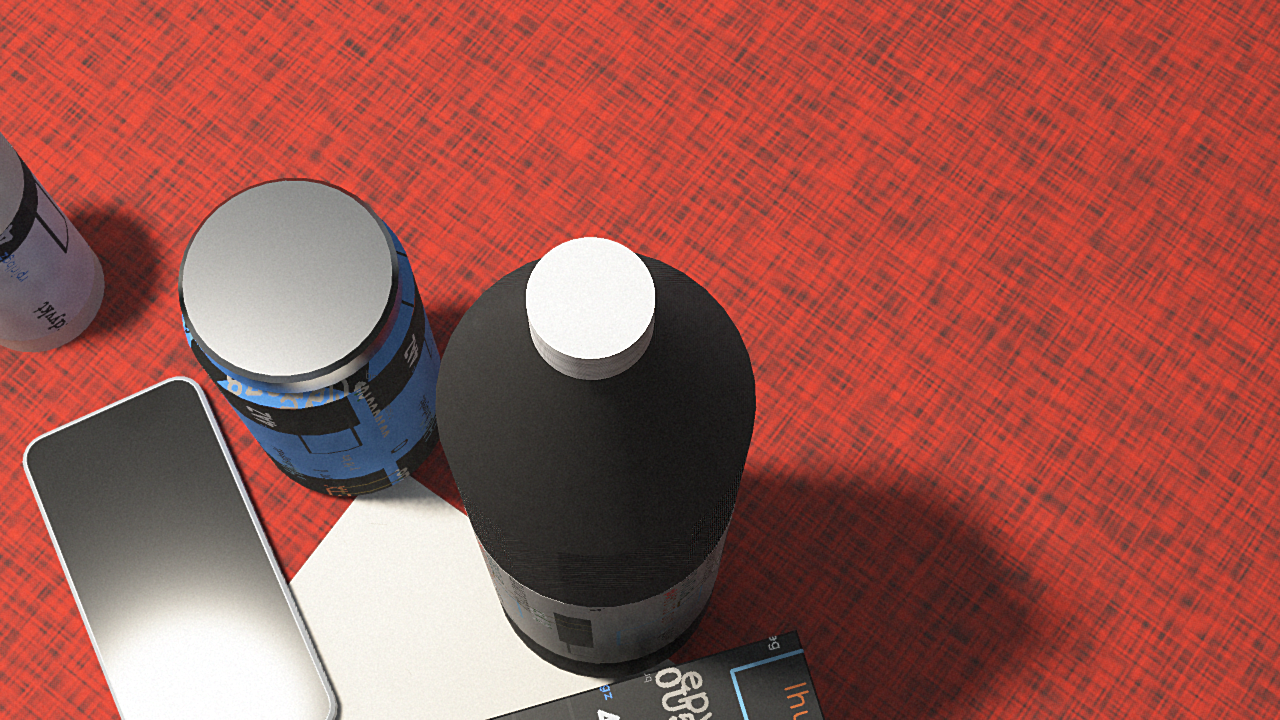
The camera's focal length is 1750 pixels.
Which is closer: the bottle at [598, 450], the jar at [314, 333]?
It looks like the bottle is nearer.
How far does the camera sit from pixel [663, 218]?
Somewhere near 74.9 centimeters.
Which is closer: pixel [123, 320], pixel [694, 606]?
Going with pixel [694, 606].
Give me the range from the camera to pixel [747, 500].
71.0 centimeters or so.
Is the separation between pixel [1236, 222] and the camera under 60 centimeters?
No.
